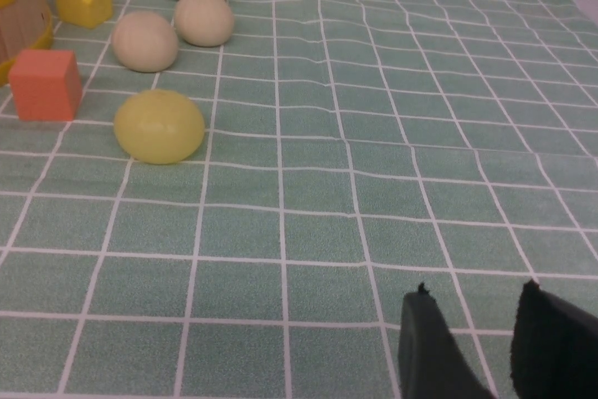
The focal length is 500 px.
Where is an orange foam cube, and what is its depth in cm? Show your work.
Pixel: (44, 75)
Edge pixels: (10, 85), (81, 85)
Span in the image = 81 - 10 = 71 px
Physical span ≈ 4.7 cm
Distance from the camera = focal length × physical span / span in the image = 500 × 4.7 / 71 = 33.1 cm
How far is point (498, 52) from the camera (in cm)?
48.6
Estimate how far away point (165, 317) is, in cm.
24.2
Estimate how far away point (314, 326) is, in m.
0.24
